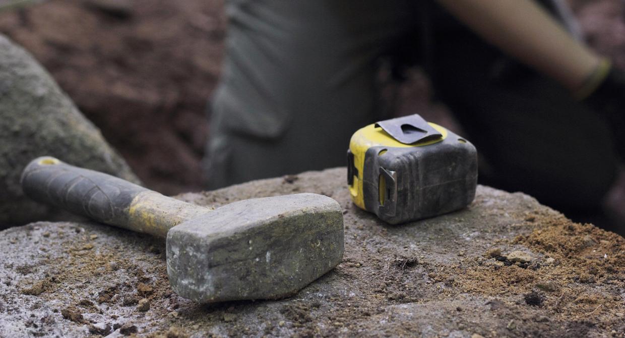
width of the tape measure, in mm?

73 millimeters

Which one's nearer, the tape measure or the sledgehammer?

The sledgehammer

distance from the sledgehammer near (x=206, y=234) to the tape measure near (x=410, y=169), in mm?

154 millimeters

